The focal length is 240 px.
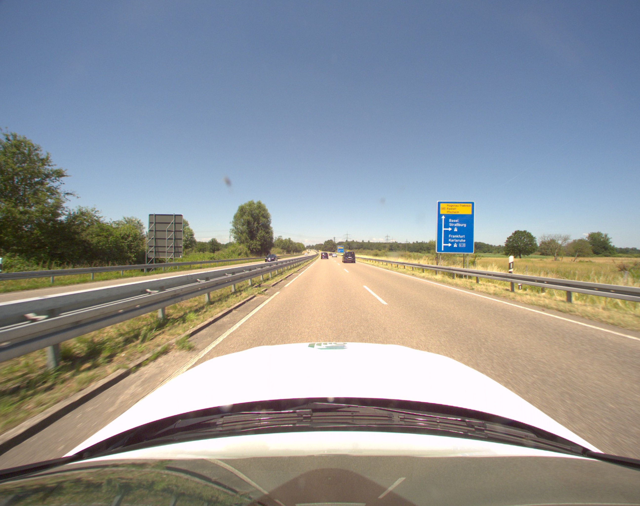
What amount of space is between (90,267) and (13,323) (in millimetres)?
18186

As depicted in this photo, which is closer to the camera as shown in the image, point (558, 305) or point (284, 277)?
point (558, 305)

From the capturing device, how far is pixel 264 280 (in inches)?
489

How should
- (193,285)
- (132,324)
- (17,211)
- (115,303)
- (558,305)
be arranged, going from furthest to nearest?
1. (17,211)
2. (558,305)
3. (193,285)
4. (132,324)
5. (115,303)

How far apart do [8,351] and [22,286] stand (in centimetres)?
1310

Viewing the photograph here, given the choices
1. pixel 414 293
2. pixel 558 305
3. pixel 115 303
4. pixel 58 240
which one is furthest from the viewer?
pixel 58 240

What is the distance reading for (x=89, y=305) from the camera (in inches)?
153

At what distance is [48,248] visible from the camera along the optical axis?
15455 millimetres

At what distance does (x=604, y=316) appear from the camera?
17.5 ft

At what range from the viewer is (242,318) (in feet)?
18.0

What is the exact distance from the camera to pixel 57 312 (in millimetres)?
3063

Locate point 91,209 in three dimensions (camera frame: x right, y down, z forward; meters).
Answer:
(-17.45, -3.11, 17.94)

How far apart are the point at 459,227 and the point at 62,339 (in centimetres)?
1828

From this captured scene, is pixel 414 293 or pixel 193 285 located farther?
pixel 414 293

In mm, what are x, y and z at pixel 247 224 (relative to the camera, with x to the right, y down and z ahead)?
(-18910, -6526, 58462)

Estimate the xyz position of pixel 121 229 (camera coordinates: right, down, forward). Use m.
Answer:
(-18.62, -1.95, 21.94)

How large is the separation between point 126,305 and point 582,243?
382 feet

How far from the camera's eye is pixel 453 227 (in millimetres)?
16190

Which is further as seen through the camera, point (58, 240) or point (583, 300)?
point (58, 240)

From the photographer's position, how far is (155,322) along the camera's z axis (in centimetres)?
477

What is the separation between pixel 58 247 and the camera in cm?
1582

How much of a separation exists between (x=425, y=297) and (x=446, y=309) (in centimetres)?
176

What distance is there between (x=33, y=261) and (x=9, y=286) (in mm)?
4833
